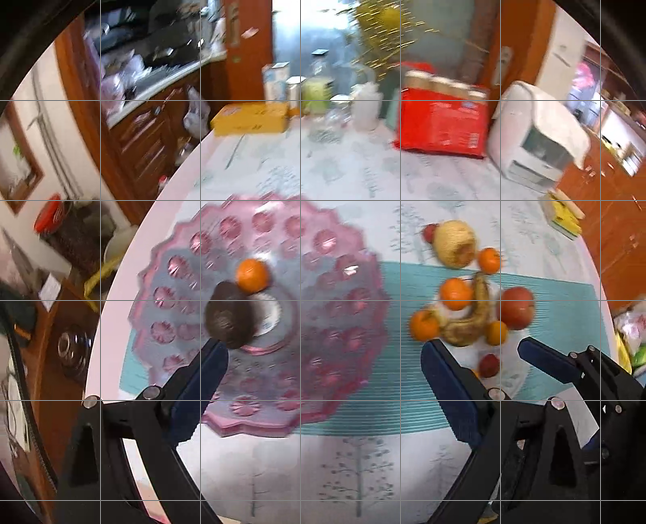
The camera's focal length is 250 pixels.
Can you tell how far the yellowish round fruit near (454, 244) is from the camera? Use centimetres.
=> 29.8
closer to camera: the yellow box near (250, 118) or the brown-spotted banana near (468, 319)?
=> brown-spotted banana
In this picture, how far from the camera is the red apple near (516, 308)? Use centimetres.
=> 26.6
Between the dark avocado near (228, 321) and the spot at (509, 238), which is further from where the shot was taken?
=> spot at (509, 238)
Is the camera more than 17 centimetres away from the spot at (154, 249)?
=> yes
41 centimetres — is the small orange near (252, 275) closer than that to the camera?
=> yes
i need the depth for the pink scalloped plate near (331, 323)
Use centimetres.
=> 26.6
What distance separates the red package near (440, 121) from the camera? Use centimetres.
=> 44.7
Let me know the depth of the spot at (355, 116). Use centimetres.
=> 53.5
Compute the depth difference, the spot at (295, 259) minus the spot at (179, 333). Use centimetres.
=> 7.3
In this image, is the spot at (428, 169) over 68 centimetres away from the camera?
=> no
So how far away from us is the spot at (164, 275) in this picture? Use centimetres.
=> 25.3
